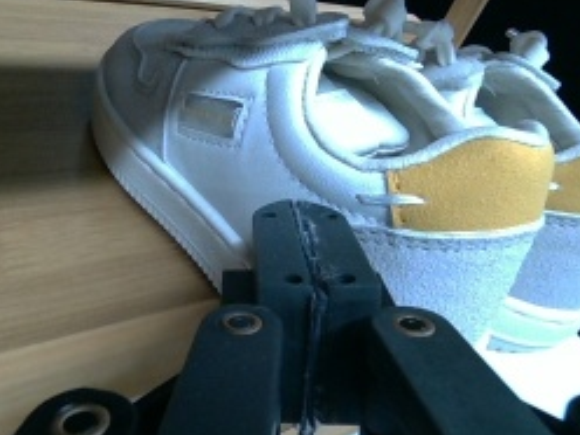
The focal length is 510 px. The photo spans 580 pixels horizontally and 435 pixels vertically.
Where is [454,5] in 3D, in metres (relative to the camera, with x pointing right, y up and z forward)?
(0.115, 0.149, 0.366)

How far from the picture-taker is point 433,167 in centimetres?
11.3

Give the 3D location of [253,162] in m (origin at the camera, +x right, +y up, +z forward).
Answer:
(-0.009, 0.014, 0.127)

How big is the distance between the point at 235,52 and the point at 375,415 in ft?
0.32

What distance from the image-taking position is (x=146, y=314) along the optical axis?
0.13 m

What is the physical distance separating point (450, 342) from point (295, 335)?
0.02 metres

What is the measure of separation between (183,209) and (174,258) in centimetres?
2.0

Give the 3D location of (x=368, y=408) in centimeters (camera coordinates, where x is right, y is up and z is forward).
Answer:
(1.2, -3.0, 8.0)

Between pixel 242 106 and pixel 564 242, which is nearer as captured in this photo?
pixel 242 106

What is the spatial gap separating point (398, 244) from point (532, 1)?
0.98 meters

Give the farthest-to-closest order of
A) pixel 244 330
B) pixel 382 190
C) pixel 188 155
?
pixel 188 155 > pixel 382 190 > pixel 244 330

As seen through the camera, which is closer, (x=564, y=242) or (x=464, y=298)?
(x=464, y=298)

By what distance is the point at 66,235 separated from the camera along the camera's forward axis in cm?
14.2

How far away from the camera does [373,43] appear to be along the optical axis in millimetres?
165

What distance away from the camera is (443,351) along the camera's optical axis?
0.220 ft

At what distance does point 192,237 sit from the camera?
13.9cm

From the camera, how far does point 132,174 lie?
5.98 inches

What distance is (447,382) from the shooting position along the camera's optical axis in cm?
6.2

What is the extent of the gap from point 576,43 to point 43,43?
2.970 feet

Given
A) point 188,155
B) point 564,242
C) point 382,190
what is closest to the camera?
point 382,190

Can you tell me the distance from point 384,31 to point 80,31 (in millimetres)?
140

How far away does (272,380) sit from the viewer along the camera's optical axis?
6.1cm

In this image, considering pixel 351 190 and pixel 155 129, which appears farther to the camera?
pixel 155 129
